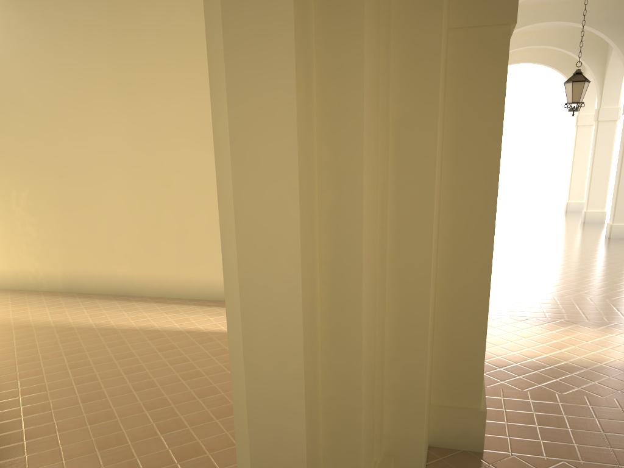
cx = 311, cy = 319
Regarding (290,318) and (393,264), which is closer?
(290,318)

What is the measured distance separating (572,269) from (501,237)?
4899mm

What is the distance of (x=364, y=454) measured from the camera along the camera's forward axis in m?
3.47

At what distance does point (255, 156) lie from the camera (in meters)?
2.61

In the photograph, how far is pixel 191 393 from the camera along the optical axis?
6342 millimetres

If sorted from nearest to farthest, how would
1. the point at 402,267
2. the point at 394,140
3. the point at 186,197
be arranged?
1. the point at 394,140
2. the point at 402,267
3. the point at 186,197

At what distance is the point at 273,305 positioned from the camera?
9.26 ft

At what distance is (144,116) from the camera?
381 inches

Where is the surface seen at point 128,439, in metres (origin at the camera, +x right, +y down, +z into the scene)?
(-1.83, 1.20, 5.34)

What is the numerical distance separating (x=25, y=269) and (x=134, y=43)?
17.2ft

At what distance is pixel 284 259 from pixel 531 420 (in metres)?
3.94

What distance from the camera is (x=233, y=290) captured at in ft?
10.7

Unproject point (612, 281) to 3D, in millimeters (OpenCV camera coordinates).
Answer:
(6263, -777, 11114)

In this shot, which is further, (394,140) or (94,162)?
(94,162)

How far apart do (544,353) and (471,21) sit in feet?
15.5

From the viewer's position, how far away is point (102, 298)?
1075 centimetres

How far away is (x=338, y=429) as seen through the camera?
334 centimetres

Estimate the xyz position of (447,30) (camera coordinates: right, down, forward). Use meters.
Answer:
(0.98, -2.10, 3.88)

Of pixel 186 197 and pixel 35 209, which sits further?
pixel 35 209

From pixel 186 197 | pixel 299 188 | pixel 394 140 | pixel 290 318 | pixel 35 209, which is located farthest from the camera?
pixel 35 209

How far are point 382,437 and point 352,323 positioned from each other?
1299 mm

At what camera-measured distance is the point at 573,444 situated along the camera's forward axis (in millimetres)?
5058

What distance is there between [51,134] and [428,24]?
9.27 meters
